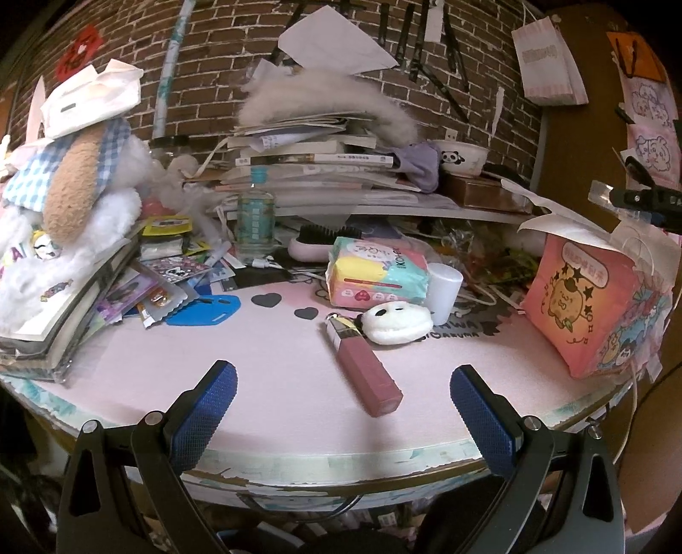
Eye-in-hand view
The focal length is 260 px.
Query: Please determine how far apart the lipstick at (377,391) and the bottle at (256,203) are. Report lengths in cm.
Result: 26.9 cm.
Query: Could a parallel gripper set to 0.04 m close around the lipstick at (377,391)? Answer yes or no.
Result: Yes.
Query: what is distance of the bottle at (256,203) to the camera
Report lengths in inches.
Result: 12.2 in.
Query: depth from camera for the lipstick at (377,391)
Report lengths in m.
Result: 0.149 m.
